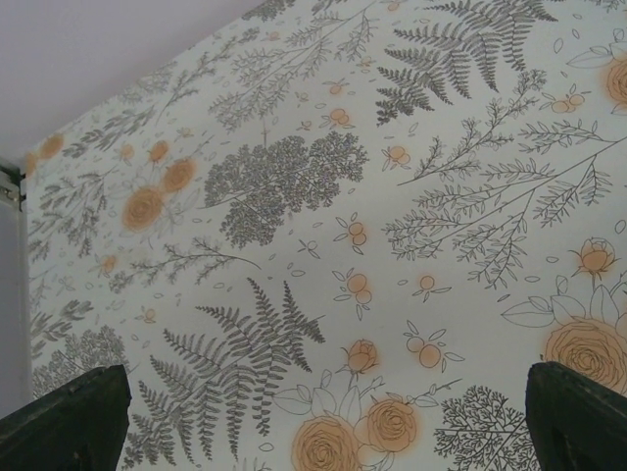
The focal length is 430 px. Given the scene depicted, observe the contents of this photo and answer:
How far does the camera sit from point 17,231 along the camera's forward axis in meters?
0.445

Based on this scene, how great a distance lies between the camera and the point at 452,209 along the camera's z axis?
0.864ft

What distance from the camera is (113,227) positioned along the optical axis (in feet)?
1.169

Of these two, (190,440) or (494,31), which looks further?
(494,31)

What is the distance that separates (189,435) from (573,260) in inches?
9.81

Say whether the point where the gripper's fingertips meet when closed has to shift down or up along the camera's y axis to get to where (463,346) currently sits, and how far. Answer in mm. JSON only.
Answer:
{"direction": "down", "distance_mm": 27}

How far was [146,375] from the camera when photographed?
0.292 metres

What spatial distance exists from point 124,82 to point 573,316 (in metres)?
0.440

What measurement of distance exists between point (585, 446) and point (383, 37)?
326mm

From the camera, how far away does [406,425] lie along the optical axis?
0.744 feet

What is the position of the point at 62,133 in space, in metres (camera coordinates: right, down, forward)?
(-0.256, -0.103, 0.430)

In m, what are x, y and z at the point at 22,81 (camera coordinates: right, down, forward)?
(-0.276, -0.145, 0.399)

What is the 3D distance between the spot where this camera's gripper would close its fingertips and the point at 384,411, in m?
0.155

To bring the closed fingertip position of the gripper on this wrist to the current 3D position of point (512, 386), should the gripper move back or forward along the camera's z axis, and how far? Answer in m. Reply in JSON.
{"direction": "forward", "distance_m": 0.121}

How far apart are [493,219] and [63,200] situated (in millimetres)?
367

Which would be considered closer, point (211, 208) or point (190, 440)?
point (190, 440)

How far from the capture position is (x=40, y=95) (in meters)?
0.416

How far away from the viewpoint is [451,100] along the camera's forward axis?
0.293 metres

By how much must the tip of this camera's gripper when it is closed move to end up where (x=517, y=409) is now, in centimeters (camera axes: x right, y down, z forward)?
(10.1, 5.4, 11.7)

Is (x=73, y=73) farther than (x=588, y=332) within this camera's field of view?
Yes

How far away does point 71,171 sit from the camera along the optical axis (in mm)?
403

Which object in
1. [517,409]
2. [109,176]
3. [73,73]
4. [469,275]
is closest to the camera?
[517,409]

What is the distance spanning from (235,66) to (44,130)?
229 mm

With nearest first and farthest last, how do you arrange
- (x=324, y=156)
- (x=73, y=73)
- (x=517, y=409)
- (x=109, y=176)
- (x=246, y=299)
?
(x=517, y=409) → (x=246, y=299) → (x=324, y=156) → (x=109, y=176) → (x=73, y=73)

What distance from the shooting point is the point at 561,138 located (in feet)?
0.840

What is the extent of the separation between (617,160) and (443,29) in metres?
0.156

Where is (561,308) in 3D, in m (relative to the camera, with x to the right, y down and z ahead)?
(0.132, 0.039, 0.222)
